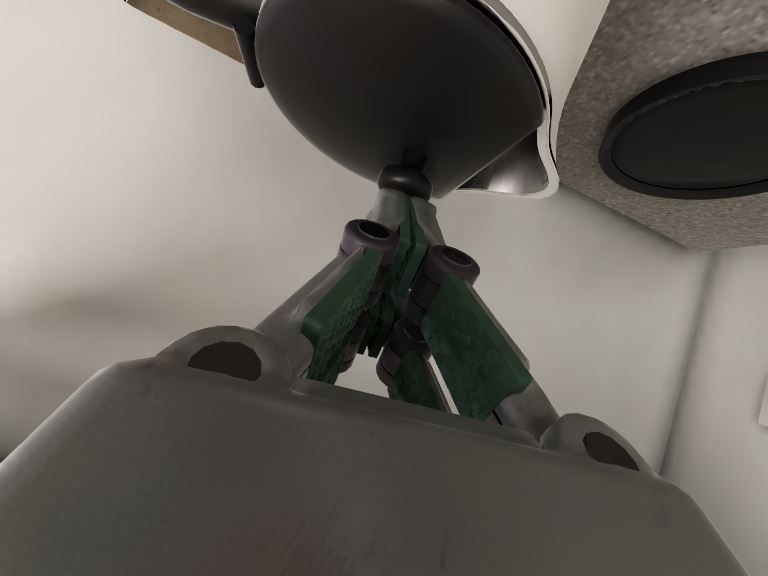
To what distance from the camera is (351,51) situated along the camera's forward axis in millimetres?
94

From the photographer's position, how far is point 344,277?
6.4 centimetres

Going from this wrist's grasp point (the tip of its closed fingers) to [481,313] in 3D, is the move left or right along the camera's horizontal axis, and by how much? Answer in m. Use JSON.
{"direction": "right", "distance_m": 0.020}

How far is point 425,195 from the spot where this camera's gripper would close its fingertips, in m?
0.032

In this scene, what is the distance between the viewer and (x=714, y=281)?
0.520 meters

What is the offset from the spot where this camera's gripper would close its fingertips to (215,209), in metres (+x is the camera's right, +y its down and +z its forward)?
(-0.200, -0.082, 0.237)

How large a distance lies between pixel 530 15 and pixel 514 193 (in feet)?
0.275

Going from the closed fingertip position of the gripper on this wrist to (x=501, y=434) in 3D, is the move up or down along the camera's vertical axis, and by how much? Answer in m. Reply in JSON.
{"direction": "down", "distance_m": 0.033}

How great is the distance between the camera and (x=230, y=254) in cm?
36.8

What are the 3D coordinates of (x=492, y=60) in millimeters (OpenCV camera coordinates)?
(29, -62, 84)

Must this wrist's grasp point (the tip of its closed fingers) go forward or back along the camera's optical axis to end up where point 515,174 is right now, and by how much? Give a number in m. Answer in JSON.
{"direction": "forward", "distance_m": 0.030}

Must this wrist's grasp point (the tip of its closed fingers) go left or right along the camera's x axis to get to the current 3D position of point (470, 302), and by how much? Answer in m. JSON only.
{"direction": "right", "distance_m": 0.018}

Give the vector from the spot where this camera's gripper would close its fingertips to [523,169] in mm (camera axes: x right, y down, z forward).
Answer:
(68, -49, 28)

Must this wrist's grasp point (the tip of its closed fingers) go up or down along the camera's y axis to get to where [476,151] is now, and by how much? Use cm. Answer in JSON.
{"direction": "up", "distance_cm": 4.3}

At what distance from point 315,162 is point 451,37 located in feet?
1.117

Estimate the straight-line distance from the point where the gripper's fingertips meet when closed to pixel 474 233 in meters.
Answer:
0.340

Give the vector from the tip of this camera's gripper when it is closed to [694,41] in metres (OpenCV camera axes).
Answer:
(0.235, -0.178, 0.108)

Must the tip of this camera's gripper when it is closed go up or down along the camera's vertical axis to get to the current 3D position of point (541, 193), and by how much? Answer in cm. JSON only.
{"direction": "up", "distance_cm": 3.5}

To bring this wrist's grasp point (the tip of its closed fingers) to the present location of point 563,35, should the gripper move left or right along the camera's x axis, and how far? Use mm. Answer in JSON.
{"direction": "right", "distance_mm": 52}
